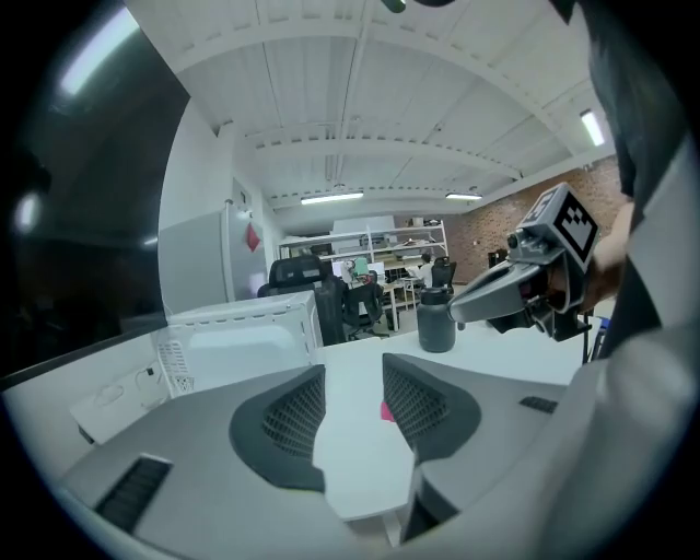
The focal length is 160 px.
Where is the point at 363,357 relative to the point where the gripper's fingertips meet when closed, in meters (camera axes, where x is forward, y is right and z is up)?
(0.449, 0.035, -0.238)

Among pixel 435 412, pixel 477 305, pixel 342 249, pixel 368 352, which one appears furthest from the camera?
pixel 342 249

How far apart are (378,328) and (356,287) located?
1.106 m

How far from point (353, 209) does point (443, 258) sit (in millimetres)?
2370

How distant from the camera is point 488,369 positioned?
361mm

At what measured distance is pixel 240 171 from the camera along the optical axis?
1.371 metres

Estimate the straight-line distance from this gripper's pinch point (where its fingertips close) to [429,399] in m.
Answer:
0.055

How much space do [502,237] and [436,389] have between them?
5.401m

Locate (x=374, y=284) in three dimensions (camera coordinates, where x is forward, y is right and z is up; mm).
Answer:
(2059, 287, -104)

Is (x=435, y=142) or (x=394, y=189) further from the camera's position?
(x=394, y=189)

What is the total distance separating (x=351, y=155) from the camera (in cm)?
225.3

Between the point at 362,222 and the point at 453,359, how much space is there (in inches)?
158.16

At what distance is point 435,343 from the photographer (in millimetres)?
504

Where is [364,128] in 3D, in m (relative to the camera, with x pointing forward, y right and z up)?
(1.739, 0.170, 1.965)

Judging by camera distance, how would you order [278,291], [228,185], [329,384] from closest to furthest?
1. [329,384]
2. [278,291]
3. [228,185]

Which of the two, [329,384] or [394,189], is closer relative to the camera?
[329,384]

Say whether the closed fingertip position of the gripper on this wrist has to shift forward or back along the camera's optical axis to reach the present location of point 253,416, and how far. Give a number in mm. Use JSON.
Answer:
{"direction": "back", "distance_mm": 62}

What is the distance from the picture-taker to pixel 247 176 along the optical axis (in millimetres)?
1567

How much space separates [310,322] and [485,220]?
549.1 centimetres

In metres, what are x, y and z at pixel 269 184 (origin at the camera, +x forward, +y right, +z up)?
(2.591, -1.500, 1.689)

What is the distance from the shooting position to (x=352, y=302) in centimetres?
199.8

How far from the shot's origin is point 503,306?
0.381 ft

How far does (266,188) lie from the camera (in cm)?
270.5

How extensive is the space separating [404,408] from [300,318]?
27.8 cm

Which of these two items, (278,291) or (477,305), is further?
(278,291)

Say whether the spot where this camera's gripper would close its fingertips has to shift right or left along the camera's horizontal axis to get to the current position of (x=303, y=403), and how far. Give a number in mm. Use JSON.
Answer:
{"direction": "left", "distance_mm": 36}

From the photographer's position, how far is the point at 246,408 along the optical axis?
2.00 inches
